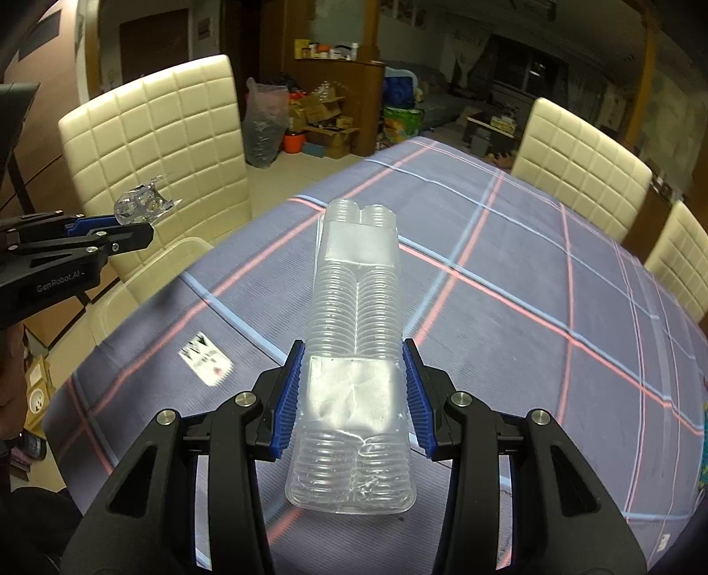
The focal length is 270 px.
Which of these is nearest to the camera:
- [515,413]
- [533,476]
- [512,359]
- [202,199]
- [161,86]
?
[533,476]

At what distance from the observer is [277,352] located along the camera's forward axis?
18.7 centimetres

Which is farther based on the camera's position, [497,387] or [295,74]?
[295,74]

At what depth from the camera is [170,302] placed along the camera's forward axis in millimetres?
204

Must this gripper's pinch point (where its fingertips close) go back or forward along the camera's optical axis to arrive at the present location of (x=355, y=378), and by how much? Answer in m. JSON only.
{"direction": "back", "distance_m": 0.029}

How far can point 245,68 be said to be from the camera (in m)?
2.317

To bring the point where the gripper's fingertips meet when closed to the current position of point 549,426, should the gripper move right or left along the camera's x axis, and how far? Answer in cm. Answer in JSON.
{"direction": "right", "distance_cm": 5.8}

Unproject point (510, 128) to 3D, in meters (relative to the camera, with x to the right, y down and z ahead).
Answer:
(1.813, -1.784, 2.379)

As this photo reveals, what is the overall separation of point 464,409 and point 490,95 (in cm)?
646.4

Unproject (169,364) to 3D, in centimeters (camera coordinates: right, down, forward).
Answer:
(-14.0, 6.2, 16.7)

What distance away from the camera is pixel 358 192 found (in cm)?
34.1

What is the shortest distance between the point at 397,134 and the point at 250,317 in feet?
8.522

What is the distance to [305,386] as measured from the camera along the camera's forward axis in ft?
0.323

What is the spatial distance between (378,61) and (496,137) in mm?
1665

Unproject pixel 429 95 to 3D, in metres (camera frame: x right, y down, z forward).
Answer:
(1.162, -2.873, 3.326)

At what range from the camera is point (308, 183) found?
184.0 cm

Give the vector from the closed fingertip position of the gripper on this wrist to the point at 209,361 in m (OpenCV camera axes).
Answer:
(-0.107, 0.021, 0.046)

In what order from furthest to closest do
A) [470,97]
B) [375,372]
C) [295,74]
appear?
[470,97] → [295,74] → [375,372]

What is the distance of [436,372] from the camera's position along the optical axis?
9.3 cm

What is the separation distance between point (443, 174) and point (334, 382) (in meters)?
0.411

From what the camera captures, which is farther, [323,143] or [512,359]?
[323,143]

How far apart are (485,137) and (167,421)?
3.389m

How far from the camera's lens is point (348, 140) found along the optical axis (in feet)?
6.912

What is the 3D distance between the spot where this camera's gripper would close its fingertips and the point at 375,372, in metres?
0.028

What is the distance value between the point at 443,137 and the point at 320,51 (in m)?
1.825

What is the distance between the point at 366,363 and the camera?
0.343 feet

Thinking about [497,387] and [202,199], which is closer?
[497,387]
